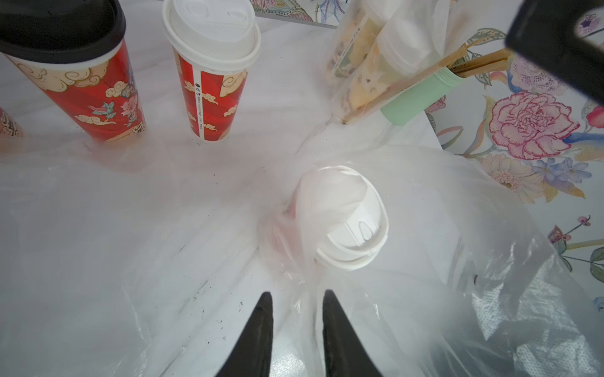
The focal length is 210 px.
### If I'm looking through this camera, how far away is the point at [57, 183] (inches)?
about 9.8 inches

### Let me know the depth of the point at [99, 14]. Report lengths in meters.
about 0.165 meters

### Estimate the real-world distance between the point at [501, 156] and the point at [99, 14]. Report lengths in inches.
about 30.4 inches

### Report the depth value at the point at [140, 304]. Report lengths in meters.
about 0.246 meters

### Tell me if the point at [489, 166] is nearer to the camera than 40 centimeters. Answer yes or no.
no

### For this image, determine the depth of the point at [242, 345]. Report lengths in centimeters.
about 6.5 centimeters

